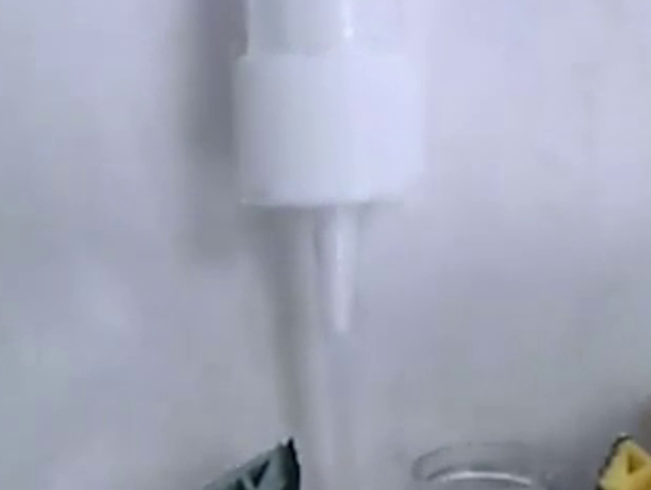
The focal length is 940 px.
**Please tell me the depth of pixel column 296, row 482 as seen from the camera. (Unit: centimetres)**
~13.5cm

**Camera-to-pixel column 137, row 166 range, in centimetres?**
~13.5cm

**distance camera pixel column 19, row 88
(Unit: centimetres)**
~13.5cm

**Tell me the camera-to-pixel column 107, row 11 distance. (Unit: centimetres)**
~13.4cm

